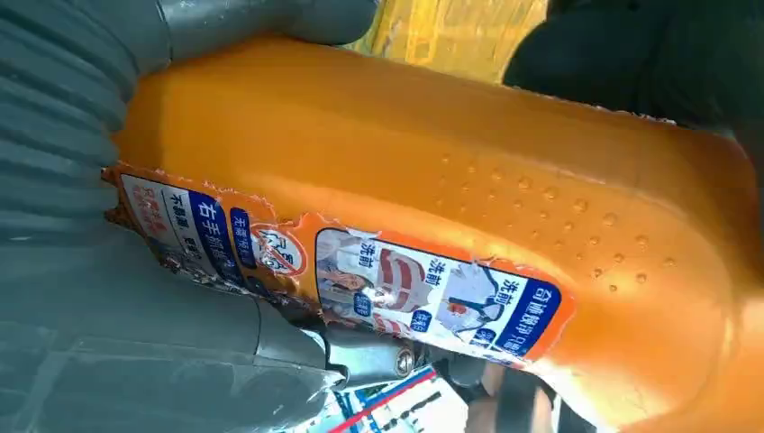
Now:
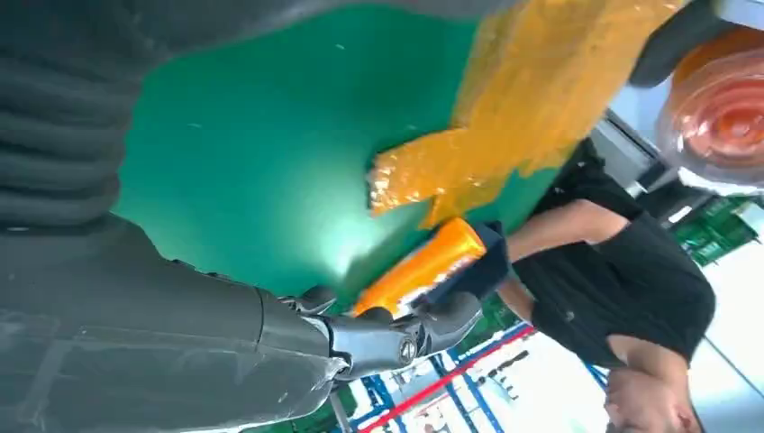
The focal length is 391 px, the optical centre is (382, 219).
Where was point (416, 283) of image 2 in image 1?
hidden
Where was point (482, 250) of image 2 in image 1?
hidden
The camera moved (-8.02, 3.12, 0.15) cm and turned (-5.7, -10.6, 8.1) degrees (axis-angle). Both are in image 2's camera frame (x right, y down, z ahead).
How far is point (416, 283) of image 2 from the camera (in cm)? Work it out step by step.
In image 1: hidden, so can't triangulate
Depth ≈ 66.5 cm
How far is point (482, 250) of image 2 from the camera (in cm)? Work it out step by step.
In image 1: hidden, so can't triangulate
Depth ≈ 64.7 cm
